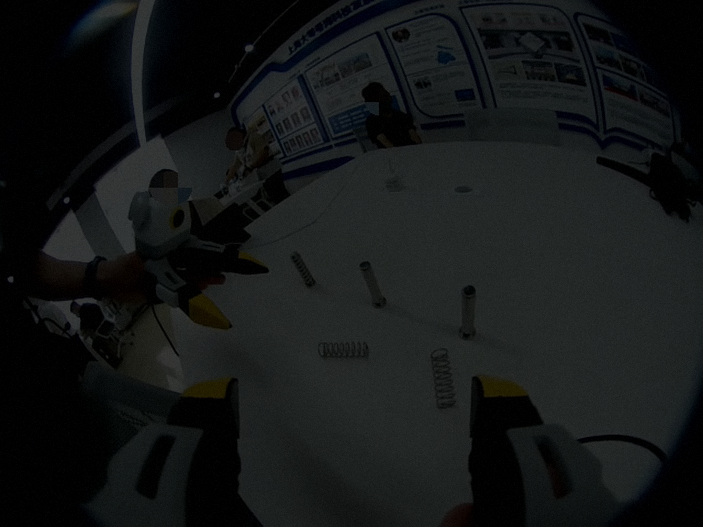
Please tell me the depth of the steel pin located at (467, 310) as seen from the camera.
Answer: I'd say 17.0 centimetres.
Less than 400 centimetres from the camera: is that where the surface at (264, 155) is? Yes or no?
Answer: Yes
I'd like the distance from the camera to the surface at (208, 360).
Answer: 28.0 centimetres from the camera.
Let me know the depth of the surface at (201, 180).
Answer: It's about 357.3 centimetres away.
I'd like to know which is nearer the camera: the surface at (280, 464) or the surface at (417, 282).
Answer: The surface at (280, 464), I think.
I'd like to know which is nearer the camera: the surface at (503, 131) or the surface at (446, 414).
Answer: Going with the surface at (446, 414).
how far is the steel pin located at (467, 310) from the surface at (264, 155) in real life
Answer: Looks like 257.8 centimetres.
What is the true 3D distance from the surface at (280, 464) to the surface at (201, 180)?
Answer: Best guess: 496.2 centimetres.
